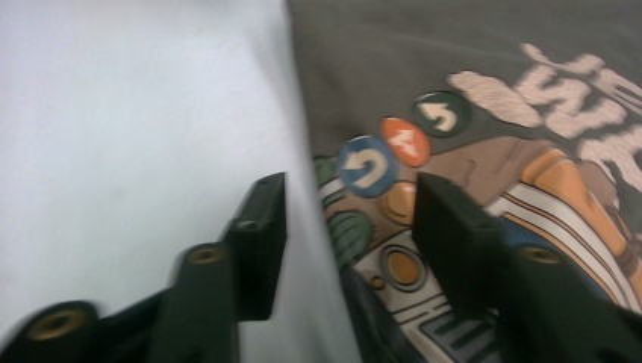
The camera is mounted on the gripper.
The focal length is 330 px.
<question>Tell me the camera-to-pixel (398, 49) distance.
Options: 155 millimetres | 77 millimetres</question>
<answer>155 millimetres</answer>
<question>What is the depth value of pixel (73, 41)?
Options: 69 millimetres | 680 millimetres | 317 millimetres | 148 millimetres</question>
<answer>148 millimetres</answer>
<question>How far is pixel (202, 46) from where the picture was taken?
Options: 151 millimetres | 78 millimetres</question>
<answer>151 millimetres</answer>
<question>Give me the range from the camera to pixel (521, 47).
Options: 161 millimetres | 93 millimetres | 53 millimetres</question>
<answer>161 millimetres</answer>
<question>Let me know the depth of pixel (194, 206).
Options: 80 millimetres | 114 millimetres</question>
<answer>114 millimetres</answer>
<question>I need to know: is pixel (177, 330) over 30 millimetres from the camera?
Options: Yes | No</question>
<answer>Yes</answer>
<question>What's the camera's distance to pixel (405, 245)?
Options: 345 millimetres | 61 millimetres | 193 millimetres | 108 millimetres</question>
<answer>108 millimetres</answer>
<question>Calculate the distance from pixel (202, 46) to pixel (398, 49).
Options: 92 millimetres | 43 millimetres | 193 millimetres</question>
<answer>92 millimetres</answer>
